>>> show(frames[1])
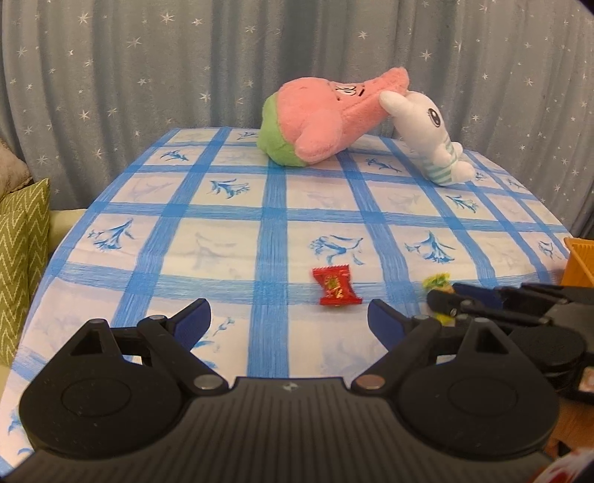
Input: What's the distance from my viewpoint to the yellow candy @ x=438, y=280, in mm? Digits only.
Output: 231
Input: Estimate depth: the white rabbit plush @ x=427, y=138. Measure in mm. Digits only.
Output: 335
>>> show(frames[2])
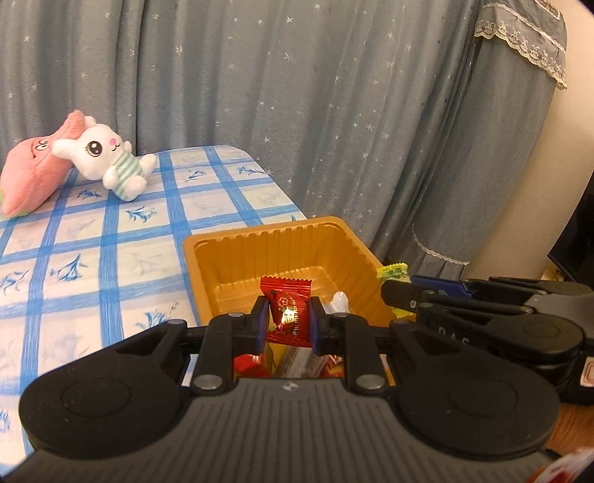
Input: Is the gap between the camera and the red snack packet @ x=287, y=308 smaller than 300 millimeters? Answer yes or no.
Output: Yes
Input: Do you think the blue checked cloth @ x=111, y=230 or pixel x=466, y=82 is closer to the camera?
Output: blue checked cloth @ x=111, y=230
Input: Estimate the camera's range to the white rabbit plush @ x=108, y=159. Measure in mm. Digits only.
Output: 374
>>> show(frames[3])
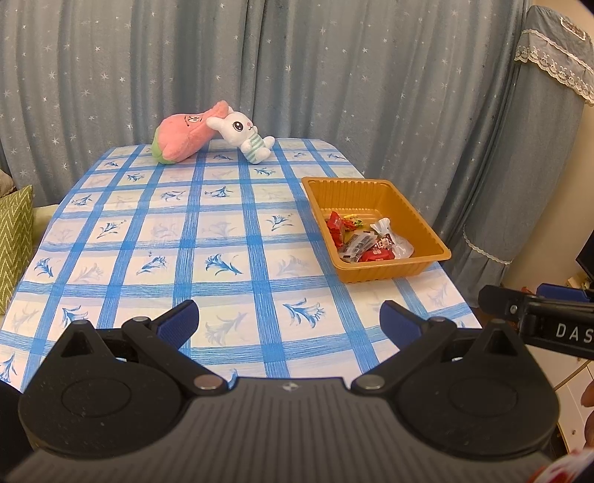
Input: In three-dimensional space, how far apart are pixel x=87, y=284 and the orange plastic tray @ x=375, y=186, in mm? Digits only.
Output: 604
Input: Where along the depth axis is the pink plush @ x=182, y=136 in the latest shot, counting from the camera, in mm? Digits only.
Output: 652
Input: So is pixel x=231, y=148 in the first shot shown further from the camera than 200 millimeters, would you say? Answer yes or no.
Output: Yes
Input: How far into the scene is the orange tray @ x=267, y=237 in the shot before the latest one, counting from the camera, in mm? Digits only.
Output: 342
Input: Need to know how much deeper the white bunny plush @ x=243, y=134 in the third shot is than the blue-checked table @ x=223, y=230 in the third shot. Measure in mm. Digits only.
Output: 171
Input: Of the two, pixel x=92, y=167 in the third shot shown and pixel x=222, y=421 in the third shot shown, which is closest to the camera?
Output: pixel x=222, y=421 in the third shot shown
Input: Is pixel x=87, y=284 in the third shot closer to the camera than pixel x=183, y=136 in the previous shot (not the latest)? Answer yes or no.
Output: Yes
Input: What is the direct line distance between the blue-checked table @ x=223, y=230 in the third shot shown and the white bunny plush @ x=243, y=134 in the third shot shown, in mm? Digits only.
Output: 305
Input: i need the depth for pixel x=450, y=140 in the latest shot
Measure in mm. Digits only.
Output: 1079
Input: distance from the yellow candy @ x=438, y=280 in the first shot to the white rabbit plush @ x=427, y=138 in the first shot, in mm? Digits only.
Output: 212
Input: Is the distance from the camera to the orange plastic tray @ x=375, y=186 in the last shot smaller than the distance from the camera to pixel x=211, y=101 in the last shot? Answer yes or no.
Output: Yes
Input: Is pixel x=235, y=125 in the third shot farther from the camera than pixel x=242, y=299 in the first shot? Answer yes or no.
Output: Yes
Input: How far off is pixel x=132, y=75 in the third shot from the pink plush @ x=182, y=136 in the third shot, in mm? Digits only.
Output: 380
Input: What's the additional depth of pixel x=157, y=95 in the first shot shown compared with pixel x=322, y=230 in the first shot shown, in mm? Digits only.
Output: 245
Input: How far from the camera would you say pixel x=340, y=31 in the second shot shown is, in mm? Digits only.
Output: 692
